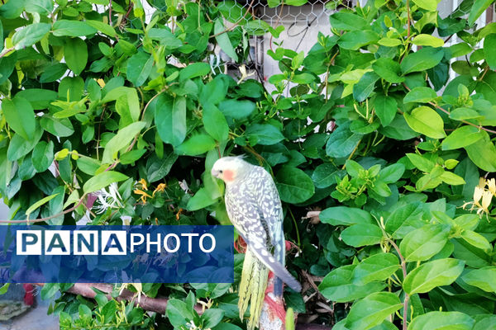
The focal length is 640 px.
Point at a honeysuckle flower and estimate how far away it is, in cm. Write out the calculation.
Pixel: (482, 196)
Edges: (477, 213), (491, 179)
Size in pixels = √((491 − 477)² + (213 − 179)²) = 37 px
Actual size ≈ 4.2 cm
Depth = focal length × actual size / size in pixels = 640 × 4.2 / 37 = 72.6 cm
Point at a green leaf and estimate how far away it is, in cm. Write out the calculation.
Pixel: (345, 285)
Edges: (319, 285), (383, 288)
Size in pixels = √((383 − 319)² + (288 − 285)²) = 64 px
Actual size ≈ 7.4 cm
Depth = focal length × actual size / size in pixels = 640 × 7.4 / 64 = 74.0 cm
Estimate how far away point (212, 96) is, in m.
0.779
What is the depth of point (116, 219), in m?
0.868
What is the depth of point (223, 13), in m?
0.942
